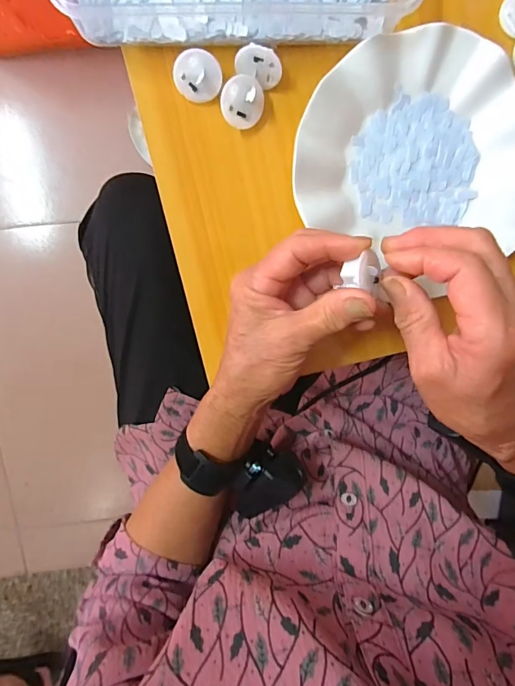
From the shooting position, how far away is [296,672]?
211mm

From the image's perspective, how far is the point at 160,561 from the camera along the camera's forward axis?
34.2cm

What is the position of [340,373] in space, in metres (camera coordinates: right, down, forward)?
(0.089, 0.033, 0.458)

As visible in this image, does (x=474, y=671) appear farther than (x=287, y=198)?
No

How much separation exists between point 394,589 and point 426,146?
0.321 meters

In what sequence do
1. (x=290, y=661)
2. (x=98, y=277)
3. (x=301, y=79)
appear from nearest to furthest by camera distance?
(x=290, y=661), (x=301, y=79), (x=98, y=277)

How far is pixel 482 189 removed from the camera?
0.333m

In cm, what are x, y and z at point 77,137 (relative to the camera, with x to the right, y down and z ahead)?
(-37.0, -42.2, 87.6)

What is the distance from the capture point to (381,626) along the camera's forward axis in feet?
0.816

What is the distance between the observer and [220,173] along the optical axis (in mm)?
319

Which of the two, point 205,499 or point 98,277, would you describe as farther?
point 98,277

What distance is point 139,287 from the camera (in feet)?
1.475

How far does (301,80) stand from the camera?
1.045ft

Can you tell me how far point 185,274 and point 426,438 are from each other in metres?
0.271

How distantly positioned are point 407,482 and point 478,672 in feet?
0.430

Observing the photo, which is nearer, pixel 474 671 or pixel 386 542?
pixel 474 671

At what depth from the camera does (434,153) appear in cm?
32.6

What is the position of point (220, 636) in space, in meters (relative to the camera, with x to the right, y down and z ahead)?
(-0.020, 0.163, 0.237)

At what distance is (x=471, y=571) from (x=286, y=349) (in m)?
0.211

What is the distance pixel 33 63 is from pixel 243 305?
803 millimetres

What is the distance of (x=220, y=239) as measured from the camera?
32.6 centimetres

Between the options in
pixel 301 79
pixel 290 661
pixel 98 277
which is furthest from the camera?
pixel 98 277

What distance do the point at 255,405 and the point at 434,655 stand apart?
0.569 ft
